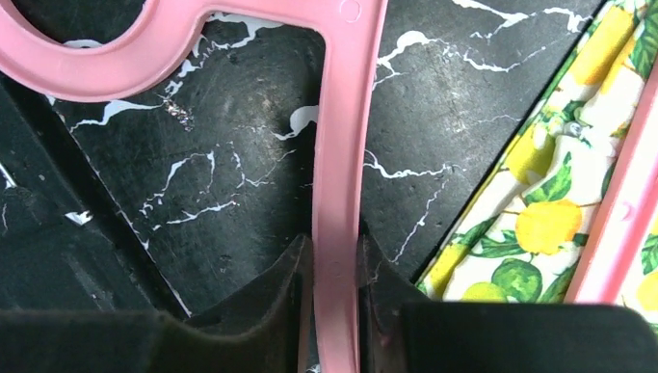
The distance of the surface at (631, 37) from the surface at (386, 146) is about 3.2 in.
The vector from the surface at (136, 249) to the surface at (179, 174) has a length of 1.4 in.
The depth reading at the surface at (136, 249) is 6.3 in.
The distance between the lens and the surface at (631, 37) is 4.8 in.
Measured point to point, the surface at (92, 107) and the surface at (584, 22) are 6.3 in apart.
